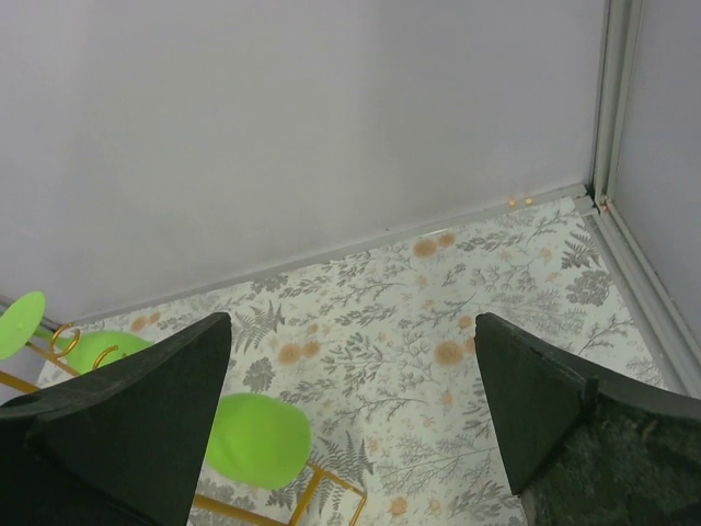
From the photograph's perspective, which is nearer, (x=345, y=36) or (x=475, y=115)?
(x=345, y=36)

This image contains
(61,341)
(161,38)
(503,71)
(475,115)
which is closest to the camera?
(61,341)

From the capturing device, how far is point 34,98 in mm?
567

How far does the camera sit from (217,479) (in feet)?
2.055

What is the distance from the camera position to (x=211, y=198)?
0.720 meters

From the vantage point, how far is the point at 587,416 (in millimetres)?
77

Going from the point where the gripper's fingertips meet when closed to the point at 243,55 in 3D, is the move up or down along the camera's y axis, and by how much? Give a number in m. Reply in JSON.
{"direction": "up", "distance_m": 0.287}

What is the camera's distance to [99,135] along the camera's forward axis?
2.021ft

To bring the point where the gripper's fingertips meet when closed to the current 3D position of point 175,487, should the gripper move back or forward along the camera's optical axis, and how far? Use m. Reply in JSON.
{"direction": "back", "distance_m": 0.046}

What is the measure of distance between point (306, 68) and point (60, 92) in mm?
329

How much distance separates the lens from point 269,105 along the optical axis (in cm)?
59.2

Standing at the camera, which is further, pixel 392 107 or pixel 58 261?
pixel 58 261

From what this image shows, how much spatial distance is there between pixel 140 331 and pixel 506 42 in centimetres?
83.1

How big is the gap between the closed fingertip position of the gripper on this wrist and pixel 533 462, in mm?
71

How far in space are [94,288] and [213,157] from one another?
0.465m

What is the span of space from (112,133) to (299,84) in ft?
0.933

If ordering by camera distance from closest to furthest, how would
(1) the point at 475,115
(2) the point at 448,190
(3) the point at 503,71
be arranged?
(3) the point at 503,71 < (1) the point at 475,115 < (2) the point at 448,190

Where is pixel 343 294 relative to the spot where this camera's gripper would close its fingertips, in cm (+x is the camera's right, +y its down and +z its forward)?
(-1.8, 2.7, 60.0)

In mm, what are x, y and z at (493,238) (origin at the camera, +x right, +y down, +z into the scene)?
(230, -49, 709)

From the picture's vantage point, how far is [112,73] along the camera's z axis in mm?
547

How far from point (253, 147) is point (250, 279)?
298 millimetres

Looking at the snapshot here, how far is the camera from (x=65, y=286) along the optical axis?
0.889m

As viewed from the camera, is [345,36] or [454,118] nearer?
[345,36]

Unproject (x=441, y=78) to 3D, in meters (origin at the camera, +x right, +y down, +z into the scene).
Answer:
(0.118, -0.255, 0.573)

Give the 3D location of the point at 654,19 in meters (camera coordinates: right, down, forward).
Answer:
(0.325, -0.269, 0.459)

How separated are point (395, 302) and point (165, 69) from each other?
46.6cm

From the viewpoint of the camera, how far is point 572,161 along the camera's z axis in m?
0.695
